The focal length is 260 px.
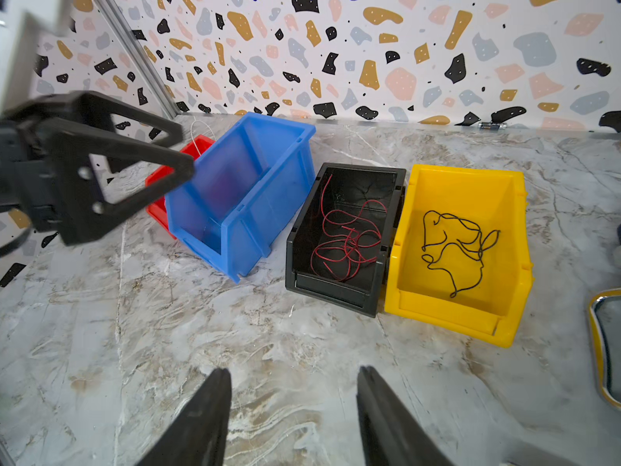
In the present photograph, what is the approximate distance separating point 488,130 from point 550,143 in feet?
0.30

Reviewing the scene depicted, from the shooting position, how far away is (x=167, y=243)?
48.6 cm

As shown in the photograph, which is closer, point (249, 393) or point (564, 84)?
point (249, 393)

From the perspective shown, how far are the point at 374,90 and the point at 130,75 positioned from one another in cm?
67.8

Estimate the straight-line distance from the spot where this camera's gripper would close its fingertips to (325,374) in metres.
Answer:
0.24

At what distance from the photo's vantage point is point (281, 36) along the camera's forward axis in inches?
21.12

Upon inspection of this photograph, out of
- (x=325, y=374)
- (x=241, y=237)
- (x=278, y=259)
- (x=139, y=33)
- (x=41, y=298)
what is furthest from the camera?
(x=139, y=33)

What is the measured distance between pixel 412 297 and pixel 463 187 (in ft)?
0.52

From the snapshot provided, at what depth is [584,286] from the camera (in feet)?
1.02

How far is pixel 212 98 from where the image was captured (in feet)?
2.42

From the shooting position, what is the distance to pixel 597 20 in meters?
0.36

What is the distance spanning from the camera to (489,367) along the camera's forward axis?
0.29 m

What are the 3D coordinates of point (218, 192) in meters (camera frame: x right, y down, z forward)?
(-0.159, -0.065, 0.439)

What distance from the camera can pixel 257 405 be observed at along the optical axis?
0.30 metres

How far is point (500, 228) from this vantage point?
0.33 metres

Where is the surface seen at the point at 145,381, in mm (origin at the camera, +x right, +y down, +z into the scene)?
(-228, 191, 346)

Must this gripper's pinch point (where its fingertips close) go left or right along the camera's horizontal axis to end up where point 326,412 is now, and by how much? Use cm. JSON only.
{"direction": "right", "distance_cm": 2.3}

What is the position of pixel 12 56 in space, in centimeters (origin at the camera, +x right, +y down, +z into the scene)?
(-17.1, -9.4, 13.8)

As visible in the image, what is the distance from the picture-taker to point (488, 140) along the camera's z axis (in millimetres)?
465

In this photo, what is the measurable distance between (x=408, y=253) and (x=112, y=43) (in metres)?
0.87

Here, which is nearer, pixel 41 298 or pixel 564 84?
pixel 564 84

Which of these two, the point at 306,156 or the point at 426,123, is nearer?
the point at 306,156

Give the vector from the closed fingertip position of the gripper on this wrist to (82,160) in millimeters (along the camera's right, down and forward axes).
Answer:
(-134, -91, 55)

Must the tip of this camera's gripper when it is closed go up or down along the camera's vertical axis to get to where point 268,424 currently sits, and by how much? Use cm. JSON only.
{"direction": "down", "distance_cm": 15.1}

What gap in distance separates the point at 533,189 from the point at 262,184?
0.39 m

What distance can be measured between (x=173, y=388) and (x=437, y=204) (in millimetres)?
431

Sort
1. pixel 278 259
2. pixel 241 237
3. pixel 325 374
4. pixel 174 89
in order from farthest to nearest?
pixel 174 89 > pixel 278 259 > pixel 241 237 > pixel 325 374
